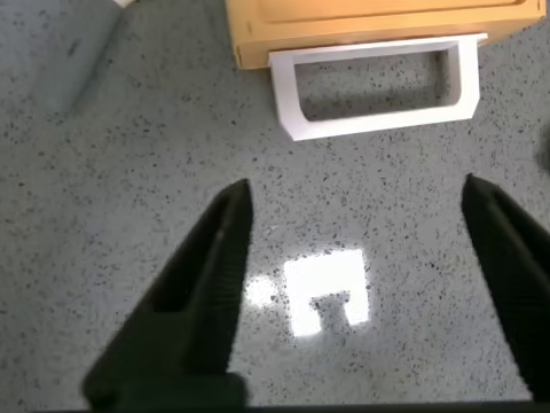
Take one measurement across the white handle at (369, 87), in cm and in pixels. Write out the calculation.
Actual size ≈ 14.5 cm
Opposite edges: (275, 97), (478, 77)
Size in pixels = sqrt((478 - 275)^2 + (97 - 77)^2) = 204 px
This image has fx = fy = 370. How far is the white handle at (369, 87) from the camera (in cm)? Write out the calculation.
Distance = focal length * actual size / size in pixels = 370 * 14.5 / 204 = 26.3 cm
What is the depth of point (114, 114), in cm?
26.2
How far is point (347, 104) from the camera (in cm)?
29.2
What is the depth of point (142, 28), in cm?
25.8
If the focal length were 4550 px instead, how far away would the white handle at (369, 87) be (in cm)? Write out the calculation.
Distance = focal length * actual size / size in pixels = 4550 * 14.5 / 204 = 323.4 cm
